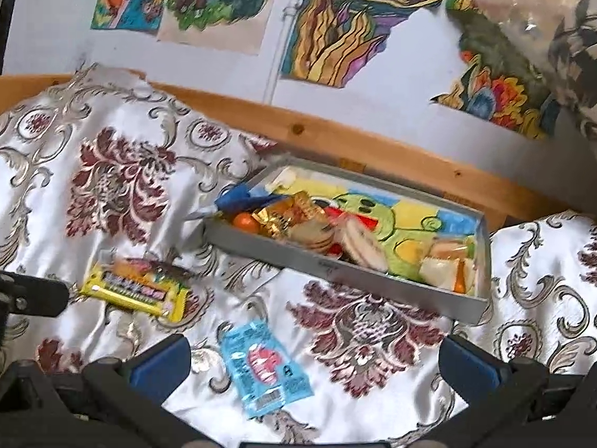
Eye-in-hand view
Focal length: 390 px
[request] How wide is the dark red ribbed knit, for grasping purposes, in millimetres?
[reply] I can't find the dark red ribbed knit in this picture.
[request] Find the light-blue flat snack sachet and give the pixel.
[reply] (265,370)
